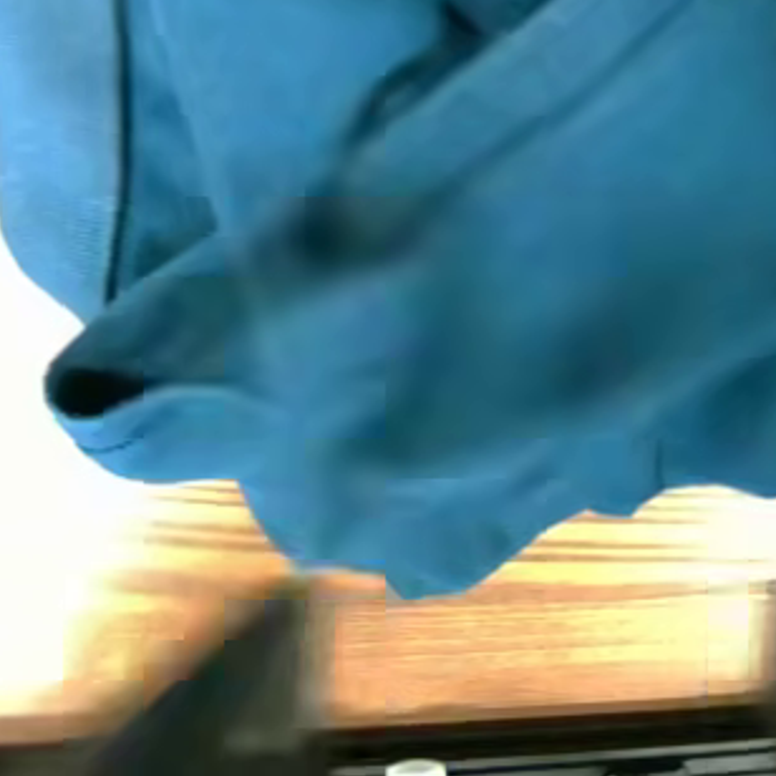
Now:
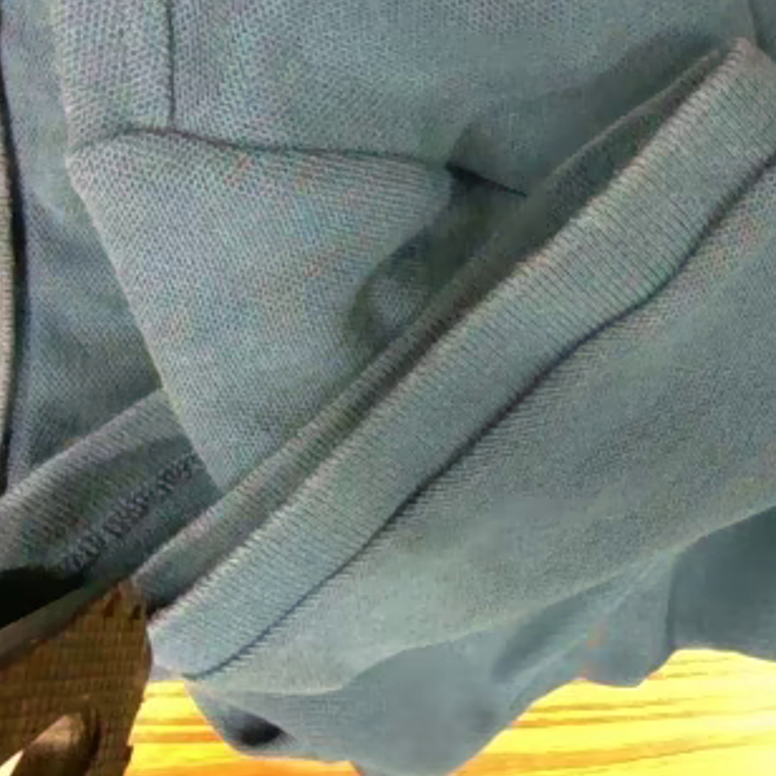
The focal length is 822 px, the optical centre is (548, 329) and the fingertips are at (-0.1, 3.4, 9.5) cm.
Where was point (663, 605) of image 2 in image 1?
[653, 444]
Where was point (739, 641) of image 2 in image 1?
[725, 471]
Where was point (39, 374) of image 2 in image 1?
[142, 208]
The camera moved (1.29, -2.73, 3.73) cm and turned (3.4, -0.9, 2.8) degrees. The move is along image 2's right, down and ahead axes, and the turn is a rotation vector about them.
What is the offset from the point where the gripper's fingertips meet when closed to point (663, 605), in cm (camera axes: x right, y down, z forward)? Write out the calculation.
Match in image 1: (653, 444)
Lens distortion: small
Without the rotation = (653, 444) rotated by (-3.4, 0.9, -2.8) degrees = (674, 489)
Shift in y = 489 - 605 = -116 px
Pixels from centre = 489 - 329 = 160 px
Depth = (focal length * move down - pixels from centre * move ahead) / shift = (822 * (-2.73) - 160 * 3.73) / (-116) = (-2244.06 - 596.8) / (-116) = -2840.86 / (-116) = 24.5 cm
Right of the camera = (x - centre x) * depth / focal length = (663 - 548) * 24.5 / 822 = 3.4 cm
Down from the camera = (y - centre y) * depth / focal length = (605 - 329) * 24.5 / 822 = 8.2 cm
Offset = (right, down, depth) - fingertips = (3.4, 8.2, 24.5) - (-0.1, 3.4, 9.5) = (3.5, 4.8, 15.0) cm
If I closed now, would that point be between the fingertips? no
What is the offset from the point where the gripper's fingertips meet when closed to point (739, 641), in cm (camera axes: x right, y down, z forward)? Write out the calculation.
Match in image 1: (725, 471)
Lens distortion: small
Without the rotation = (725, 471) rotated by (-3.4, 0.9, -2.8) degrees = (749, 513)
Shift in y = 513 - 641 = -128 px
Pixels from centre = 513 - 329 = 184 px
Depth = (focal length * move down - pixels from centre * move ahead) / shift = (822 * (-2.73) - 184 * 3.73) / (-128) = (-2244.06 - 686.32) / (-128) = -2930.38 / (-128) = 22.9 cm
Right of the camera = (x - centre x) * depth / focal length = (739 - 548) * 22.9 / 822 = 5.3 cm
Down from the camera = (y - centre y) * depth / focal length = (641 - 329) * 22.9 / 822 = 8.7 cm
Offset = (right, down, depth) - fingertips = (5.3, 8.7, 22.9) - (-0.1, 3.4, 9.5) = (5.4, 5.3, 13.4) cm
If I closed now, would that point be between the fingertips? no
